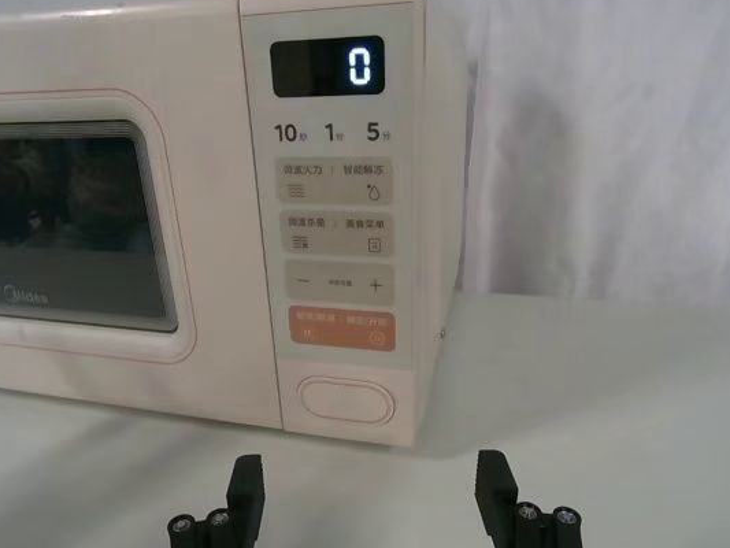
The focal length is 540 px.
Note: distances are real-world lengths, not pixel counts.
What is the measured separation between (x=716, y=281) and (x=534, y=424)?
0.343 m

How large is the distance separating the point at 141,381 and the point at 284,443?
3.98 inches

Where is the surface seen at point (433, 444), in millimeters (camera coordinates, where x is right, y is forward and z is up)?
(42, 334, -106)

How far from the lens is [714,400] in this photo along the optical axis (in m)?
0.370

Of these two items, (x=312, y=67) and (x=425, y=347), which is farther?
(x=425, y=347)

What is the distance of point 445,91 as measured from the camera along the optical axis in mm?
327

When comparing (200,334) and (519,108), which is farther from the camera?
(519,108)

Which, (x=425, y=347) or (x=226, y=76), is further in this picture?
(x=425, y=347)

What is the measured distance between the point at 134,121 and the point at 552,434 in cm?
30.4

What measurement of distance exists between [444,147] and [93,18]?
0.654 ft

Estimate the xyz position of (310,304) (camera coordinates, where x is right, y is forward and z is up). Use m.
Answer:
(-0.030, 0.289, -0.017)

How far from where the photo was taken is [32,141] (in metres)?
0.296

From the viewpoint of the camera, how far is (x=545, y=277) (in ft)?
1.980

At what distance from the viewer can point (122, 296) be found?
0.327m

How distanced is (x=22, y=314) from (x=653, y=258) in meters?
0.575

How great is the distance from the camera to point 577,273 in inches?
23.33

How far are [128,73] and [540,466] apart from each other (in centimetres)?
30.9

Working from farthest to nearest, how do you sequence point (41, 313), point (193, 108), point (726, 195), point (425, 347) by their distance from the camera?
point (726, 195)
point (41, 313)
point (425, 347)
point (193, 108)

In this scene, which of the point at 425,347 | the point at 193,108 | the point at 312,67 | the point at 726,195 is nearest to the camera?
the point at 312,67

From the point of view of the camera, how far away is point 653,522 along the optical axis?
0.903 feet

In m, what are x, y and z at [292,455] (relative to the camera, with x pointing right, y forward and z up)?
(-0.045, 0.326, -0.112)

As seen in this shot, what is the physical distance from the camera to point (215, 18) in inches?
9.65

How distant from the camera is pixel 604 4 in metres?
0.508
